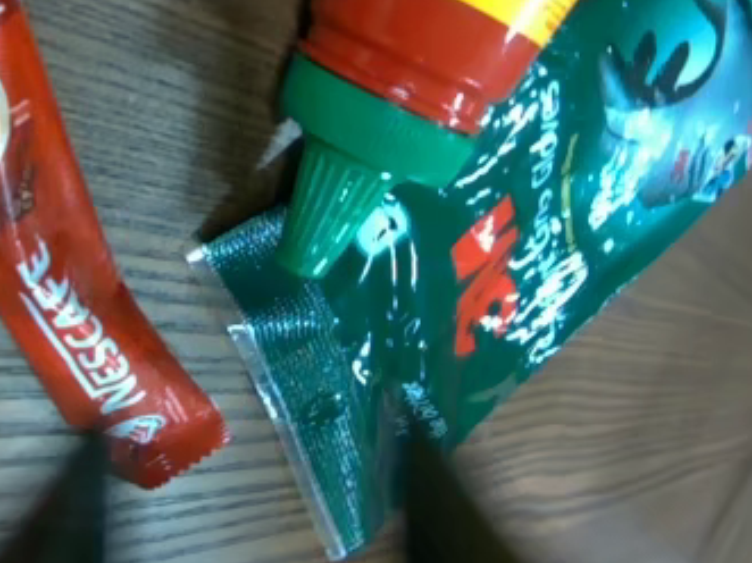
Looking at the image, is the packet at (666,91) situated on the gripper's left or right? right
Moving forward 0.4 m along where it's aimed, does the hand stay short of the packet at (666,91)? No.
